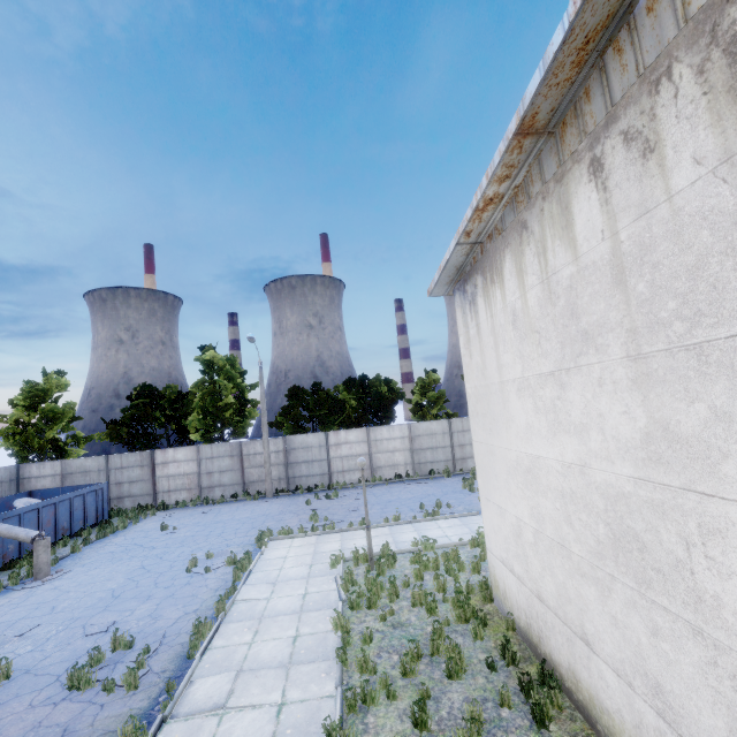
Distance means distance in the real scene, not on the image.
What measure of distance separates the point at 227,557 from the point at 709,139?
15410 mm

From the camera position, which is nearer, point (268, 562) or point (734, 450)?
point (734, 450)

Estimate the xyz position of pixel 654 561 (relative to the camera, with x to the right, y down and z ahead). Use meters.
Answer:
(3.12, 2.10, 4.02)

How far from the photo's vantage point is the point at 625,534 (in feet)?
14.5

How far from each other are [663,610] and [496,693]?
3.89 m

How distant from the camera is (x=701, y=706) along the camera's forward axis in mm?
3609

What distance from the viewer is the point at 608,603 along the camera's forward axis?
4.84 metres

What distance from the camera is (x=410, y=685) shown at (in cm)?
667

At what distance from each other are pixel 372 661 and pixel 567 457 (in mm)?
5426

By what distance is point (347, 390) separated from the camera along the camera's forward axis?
3150 centimetres

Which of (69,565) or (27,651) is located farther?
(69,565)

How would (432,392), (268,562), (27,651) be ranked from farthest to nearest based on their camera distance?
(432,392)
(268,562)
(27,651)

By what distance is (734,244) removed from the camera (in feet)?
9.64

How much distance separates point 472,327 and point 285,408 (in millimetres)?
21704

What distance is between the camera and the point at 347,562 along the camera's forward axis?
12.4 meters

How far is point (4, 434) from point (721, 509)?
3431cm

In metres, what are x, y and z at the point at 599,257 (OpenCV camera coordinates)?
(2.77, -1.33, 4.42)

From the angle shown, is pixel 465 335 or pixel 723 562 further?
pixel 465 335

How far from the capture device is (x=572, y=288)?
496cm

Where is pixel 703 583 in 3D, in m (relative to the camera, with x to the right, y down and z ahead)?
(3.16, 2.03, 3.48)

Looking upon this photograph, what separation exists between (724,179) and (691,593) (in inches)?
149

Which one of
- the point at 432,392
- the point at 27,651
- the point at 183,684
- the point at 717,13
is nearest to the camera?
the point at 717,13

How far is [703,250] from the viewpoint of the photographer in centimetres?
319
